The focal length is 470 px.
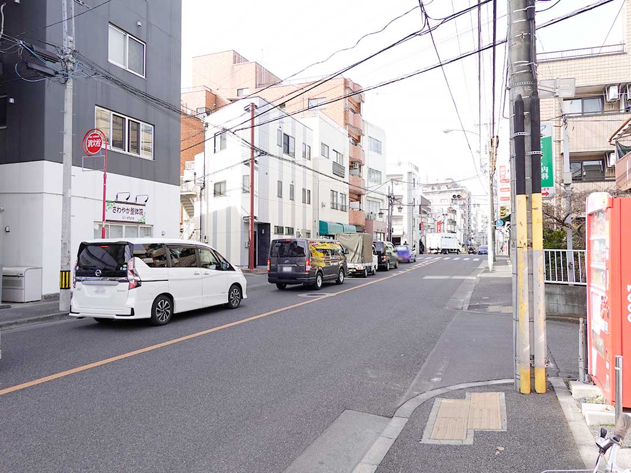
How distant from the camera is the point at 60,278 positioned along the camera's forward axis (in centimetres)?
1200

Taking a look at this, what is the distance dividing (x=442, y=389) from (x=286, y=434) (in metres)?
2.26

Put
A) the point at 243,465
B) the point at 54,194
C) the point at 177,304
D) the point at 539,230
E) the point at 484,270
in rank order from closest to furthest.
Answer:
1. the point at 243,465
2. the point at 539,230
3. the point at 177,304
4. the point at 54,194
5. the point at 484,270

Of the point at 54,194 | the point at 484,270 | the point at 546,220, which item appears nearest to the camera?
the point at 54,194

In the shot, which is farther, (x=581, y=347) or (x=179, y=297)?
(x=179, y=297)

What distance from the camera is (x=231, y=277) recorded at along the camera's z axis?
40.7ft

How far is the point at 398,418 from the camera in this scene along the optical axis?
4813mm

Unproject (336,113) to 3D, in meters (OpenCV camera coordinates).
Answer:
(2.12, -12.21, 47.14)

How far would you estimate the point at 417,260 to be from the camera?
151 ft

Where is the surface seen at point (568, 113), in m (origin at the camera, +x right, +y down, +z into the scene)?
(13.75, -6.68, 25.68)

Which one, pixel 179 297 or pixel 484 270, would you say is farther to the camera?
pixel 484 270

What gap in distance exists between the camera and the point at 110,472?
142 inches

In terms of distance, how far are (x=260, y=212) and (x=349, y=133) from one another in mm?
20967

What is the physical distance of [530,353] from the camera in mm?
5185

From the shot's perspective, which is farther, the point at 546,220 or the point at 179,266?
the point at 546,220

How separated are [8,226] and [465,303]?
1384 centimetres

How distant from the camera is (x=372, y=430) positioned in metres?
4.60

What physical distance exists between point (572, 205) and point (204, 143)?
2152cm

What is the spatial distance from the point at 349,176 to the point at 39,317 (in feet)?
128

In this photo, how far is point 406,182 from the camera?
77.2 m

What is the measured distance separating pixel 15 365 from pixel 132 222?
429 inches

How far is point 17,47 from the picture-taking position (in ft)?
46.4

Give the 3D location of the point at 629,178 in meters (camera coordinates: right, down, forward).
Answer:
(11.17, -2.08, 16.77)
